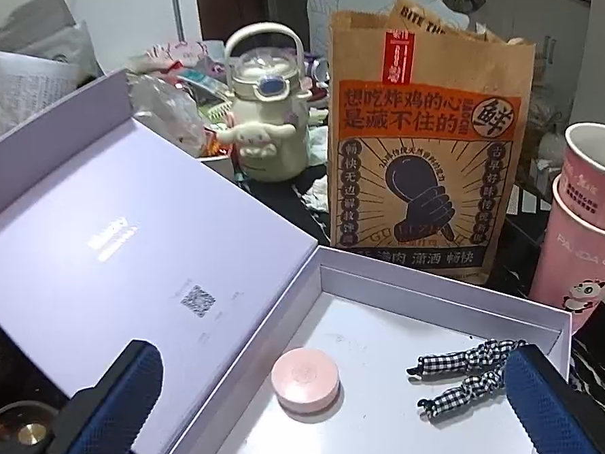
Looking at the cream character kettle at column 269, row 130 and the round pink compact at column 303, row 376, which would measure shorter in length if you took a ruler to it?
The round pink compact
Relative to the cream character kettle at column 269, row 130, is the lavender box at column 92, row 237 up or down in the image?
Down
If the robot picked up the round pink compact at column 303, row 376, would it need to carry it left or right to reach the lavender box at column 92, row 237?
Left
